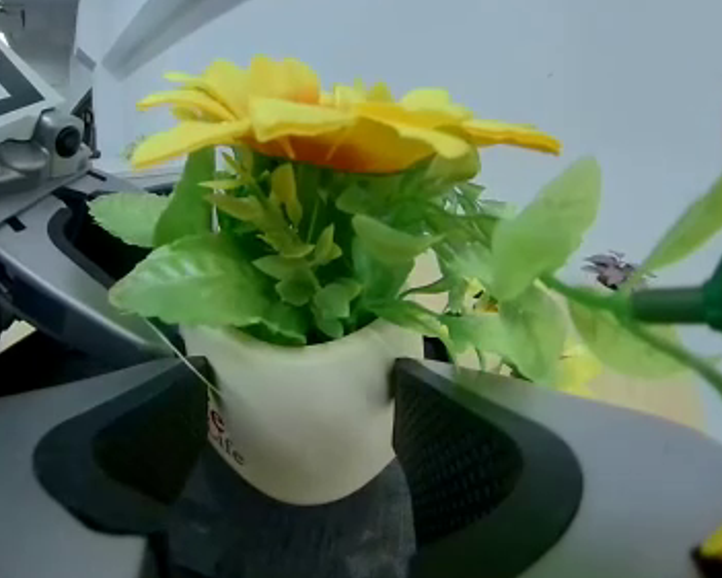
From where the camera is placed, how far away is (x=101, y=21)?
1.297 m

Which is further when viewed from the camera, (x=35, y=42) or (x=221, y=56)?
(x=35, y=42)

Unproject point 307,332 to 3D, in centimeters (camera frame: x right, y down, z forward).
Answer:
(-1.6, 1.3, 9.6)

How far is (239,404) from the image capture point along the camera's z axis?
95 millimetres

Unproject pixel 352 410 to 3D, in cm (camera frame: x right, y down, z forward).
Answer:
(-0.2, 3.8, 10.0)

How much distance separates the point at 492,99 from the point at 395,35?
0.216m

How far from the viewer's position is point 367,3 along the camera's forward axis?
44.1 cm

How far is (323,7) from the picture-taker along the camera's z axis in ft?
1.616

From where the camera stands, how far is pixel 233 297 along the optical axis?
0.277ft

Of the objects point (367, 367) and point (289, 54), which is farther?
point (289, 54)

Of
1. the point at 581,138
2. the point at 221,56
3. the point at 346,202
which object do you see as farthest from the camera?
the point at 221,56

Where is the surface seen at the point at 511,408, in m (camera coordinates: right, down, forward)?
(0.032, 0.026, 0.066)

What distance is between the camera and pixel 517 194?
450mm

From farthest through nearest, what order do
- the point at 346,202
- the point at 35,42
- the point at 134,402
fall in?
the point at 35,42 → the point at 346,202 → the point at 134,402

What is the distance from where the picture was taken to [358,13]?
0.460 metres

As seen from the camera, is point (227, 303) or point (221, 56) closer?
point (227, 303)

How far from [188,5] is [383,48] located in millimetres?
1035

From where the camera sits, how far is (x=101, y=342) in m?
0.102

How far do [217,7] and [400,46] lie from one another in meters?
0.781

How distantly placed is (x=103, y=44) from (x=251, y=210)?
2.752 m

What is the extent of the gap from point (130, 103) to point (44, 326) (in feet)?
7.707

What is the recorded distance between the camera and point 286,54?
0.597 metres

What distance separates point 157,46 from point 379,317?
5.987ft
